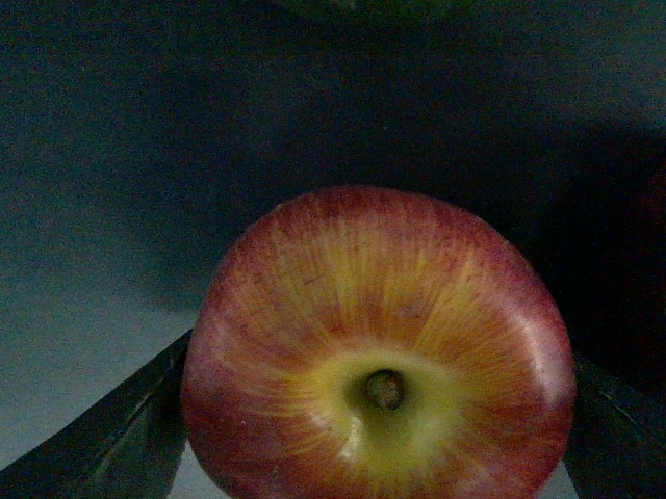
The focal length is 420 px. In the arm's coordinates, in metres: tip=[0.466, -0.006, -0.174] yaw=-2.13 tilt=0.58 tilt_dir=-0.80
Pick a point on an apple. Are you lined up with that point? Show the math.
Apple: pixel (380, 350)
Where the gripper would land: (365, 347)
Gap right in the image: about -0.006 m (as if seen from straight overhead; perspective puts the point's pixel right of the landing spot)
Gap up in the image: about 0.006 m
Image right, in the arm's axes = (cos(yaw), sin(yaw)) = (cos(-2.13), sin(-2.13)) = (-0.531, -0.848)
Image up, in the arm's axes = (-sin(yaw), cos(yaw)) = (0.848, -0.531)
Move = gap right * image right + gap up * image up = -0.006 * (-0.531, -0.848) + 0.006 * (0.848, -0.531) = (0.008, 0.002) m
Target = tip + move = (0.466, -0.006) + (0.008, 0.002) = (0.474, -0.004) m
Distance to move = sqrt(0.008^2 + 0.002^2) = 0.008 m
Lined up (within 0.02 m)? 0.008 < 0.02, so yes
